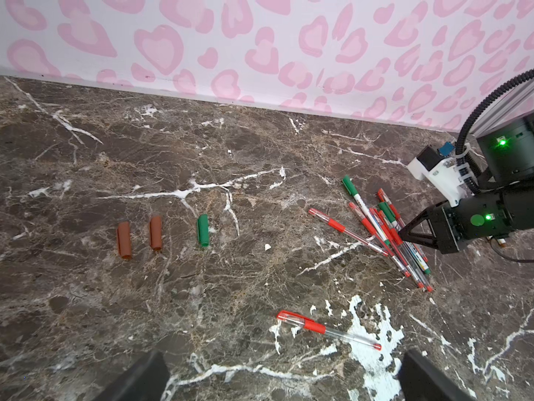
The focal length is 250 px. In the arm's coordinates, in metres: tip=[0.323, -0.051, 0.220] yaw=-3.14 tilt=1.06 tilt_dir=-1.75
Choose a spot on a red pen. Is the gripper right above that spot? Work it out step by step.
Red pen: pixel (288, 316)
Going straight down, the gripper lands at: (217, 383)
Offset right in the picture ≈ 0.079 m
Offset up in the picture ≈ 0.067 m
Picture right, in the arm's axes = (cos(yaw), sin(yaw)) = (cos(-3.14), sin(-3.14)) = (-1.000, -0.002)
Picture up, in the arm's axes = (-sin(yaw), cos(yaw)) = (0.002, -1.000)
Move = offset right × picture right + offset up × picture up = 0.079 × (-1.000, -0.002) + 0.067 × (0.002, -1.000) = (-0.079, -0.067) m
Target = tip + move = (0.323, -0.051) + (-0.079, -0.067) = (0.244, -0.118) m
Length of the move = √((-0.079)² + (-0.067)²) = 0.104 m
Lined up (within 0.02 m)? 0.104 ≥ 0.02, so no
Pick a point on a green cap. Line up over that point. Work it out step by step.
Green cap: pixel (202, 224)
Going straight down, the gripper lands at: (217, 383)
Offset right in the picture ≈ -0.043 m
Offset up in the picture ≈ 0.172 m
Picture right, in the arm's axes = (cos(yaw), sin(yaw)) = (cos(-3.14), sin(-3.14)) = (-1.000, -0.002)
Picture up, in the arm's axes = (-sin(yaw), cos(yaw)) = (0.002, -1.000)
Move = offset right × picture right + offset up × picture up = -0.043 × (-1.000, -0.002) + 0.172 × (0.002, -1.000) = (0.043, -0.172) m
Target = tip + move = (0.323, -0.051) + (0.043, -0.172) = (0.366, -0.223) m
Length of the move = √(0.043² + (-0.172)²) = 0.177 m
Lined up before the move (within 0.02 m)? 0.177 ≥ 0.02, so no
